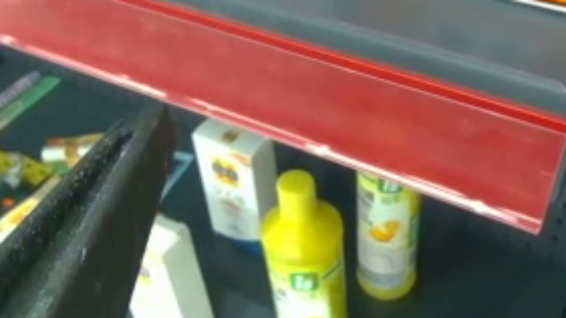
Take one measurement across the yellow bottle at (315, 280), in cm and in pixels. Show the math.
Actual size ≈ 5.5 cm
Edge pixels: (271, 283), (346, 278)
Size in the image = √((346 - 271)² + (283 - 278)²) = 75 px
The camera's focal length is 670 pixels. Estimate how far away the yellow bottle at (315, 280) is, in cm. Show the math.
Depth = focal length · actual size / size in the image = 670 · 5.5 / 75 = 49.1 cm
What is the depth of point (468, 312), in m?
0.64
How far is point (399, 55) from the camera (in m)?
0.24
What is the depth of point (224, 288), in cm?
65.8
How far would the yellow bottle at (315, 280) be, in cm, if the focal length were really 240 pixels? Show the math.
Depth = focal length · actual size / size in the image = 240 · 5.5 / 75 = 17.6 cm
